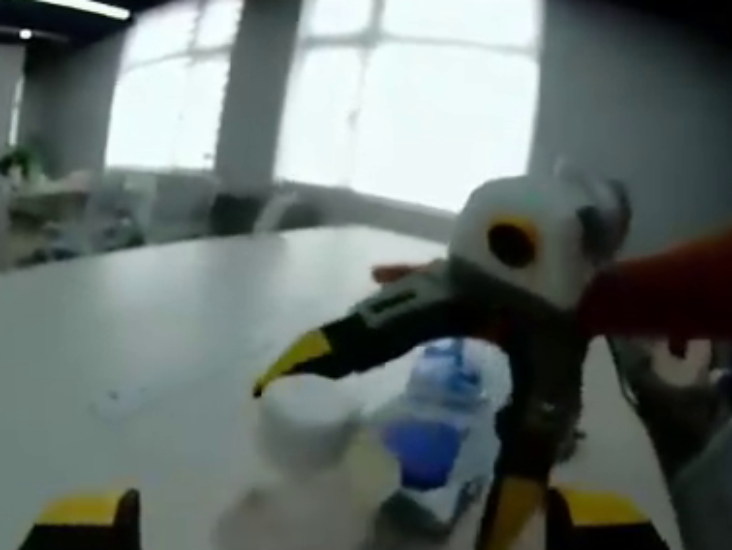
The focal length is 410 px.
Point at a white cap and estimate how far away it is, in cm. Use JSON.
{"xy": [308, 413], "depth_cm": 11.6}
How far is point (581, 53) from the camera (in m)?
1.767
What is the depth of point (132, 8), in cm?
314.7
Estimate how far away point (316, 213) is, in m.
2.874
